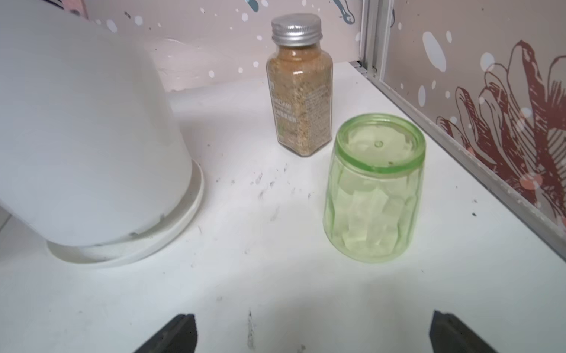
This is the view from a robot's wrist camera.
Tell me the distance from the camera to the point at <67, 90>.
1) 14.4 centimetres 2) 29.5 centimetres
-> 1) 14.4 centimetres
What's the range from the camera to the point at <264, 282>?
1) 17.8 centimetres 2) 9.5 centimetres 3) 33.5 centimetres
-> 1) 17.8 centimetres
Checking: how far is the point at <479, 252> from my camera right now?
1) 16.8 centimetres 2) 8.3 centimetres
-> 1) 16.8 centimetres
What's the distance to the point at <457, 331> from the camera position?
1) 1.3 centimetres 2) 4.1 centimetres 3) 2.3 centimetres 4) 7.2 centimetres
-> 4) 7.2 centimetres
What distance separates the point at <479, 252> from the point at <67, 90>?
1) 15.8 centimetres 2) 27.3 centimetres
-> 2) 27.3 centimetres
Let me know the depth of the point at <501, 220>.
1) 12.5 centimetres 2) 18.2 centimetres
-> 2) 18.2 centimetres
